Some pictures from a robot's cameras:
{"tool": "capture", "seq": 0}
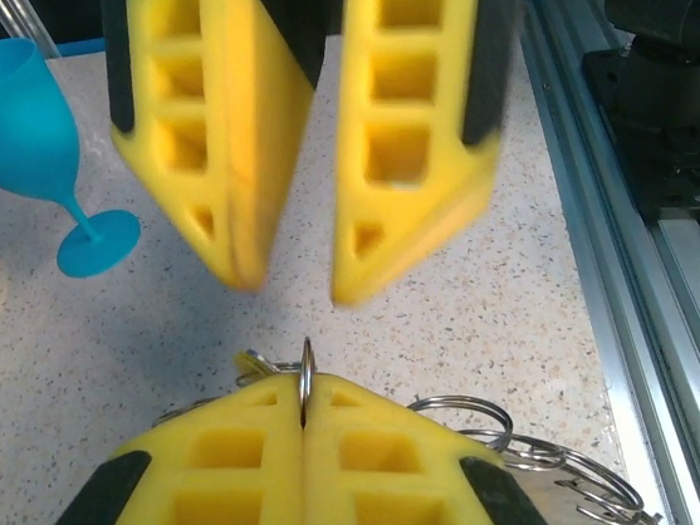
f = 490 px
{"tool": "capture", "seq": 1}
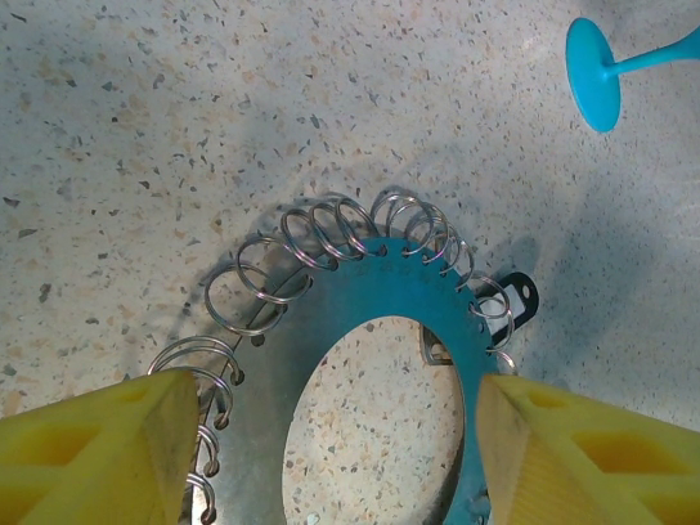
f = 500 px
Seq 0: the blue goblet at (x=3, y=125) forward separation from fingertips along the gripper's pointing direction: 0.217 meters
